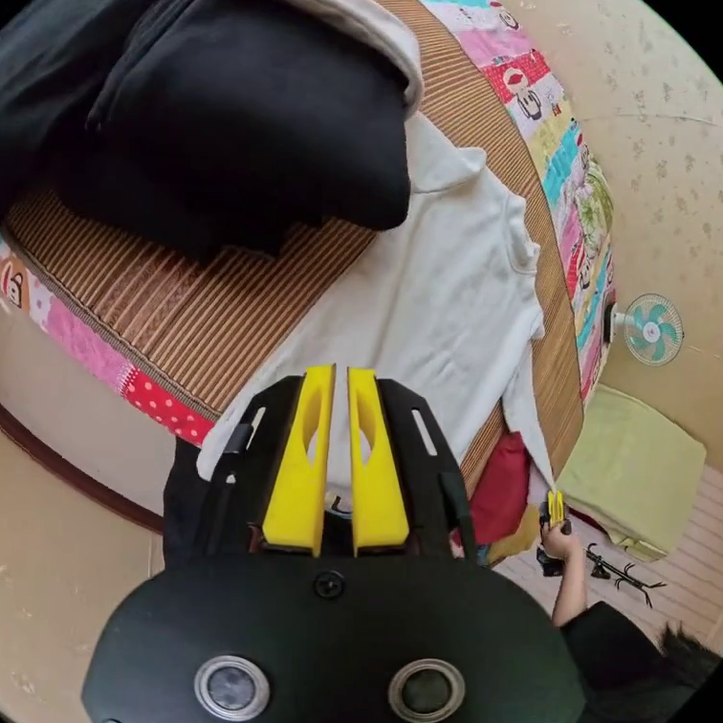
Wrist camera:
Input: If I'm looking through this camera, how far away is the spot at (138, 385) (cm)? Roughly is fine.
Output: It's about 31 cm away.
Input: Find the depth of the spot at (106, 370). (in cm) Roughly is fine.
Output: About 29 cm from the camera.
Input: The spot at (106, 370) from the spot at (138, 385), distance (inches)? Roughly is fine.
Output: 2 in
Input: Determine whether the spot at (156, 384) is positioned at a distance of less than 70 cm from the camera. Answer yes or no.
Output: yes
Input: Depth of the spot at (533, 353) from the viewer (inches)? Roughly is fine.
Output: The depth is 28 in.
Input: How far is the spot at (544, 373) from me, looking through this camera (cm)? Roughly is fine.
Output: The depth is 79 cm.
